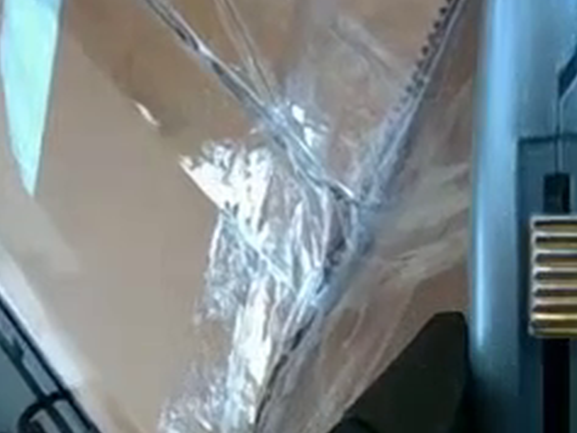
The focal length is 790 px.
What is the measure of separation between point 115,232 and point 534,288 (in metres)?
0.144

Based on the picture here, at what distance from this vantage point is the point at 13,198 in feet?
0.793

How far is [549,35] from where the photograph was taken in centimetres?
7.5

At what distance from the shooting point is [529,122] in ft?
0.250

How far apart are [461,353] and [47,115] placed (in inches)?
6.12

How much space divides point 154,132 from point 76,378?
1.022ft

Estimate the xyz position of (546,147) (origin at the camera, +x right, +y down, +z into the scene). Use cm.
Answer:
(2.6, -0.7, 7.6)

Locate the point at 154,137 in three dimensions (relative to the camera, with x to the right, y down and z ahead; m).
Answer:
(-0.027, -0.017, 0.182)

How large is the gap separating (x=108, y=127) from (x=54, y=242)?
48 mm

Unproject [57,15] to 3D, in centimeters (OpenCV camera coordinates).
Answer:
(-5.2, -4.7, 20.0)

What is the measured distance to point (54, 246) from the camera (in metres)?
0.230

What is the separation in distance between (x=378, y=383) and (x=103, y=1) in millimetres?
129

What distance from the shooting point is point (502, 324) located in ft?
0.256

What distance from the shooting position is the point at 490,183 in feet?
0.259

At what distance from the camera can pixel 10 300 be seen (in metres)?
0.511

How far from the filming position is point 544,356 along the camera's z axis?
76mm

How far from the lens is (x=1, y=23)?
0.222 meters
